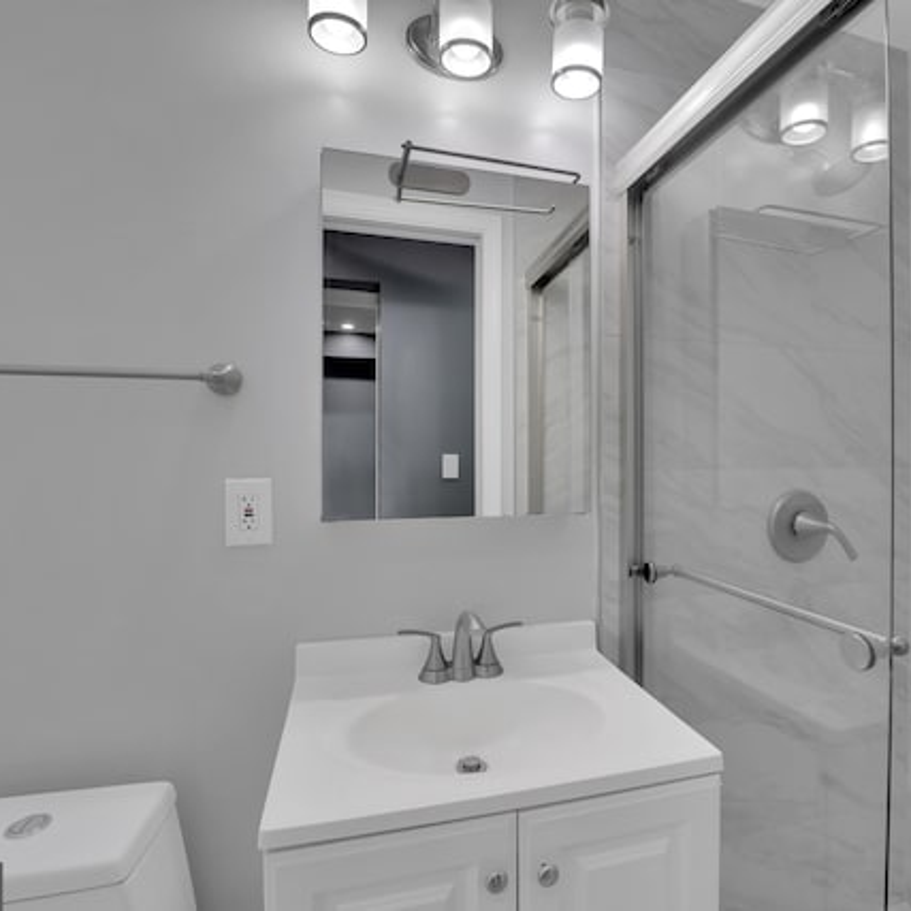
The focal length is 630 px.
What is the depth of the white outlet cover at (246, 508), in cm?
114.0
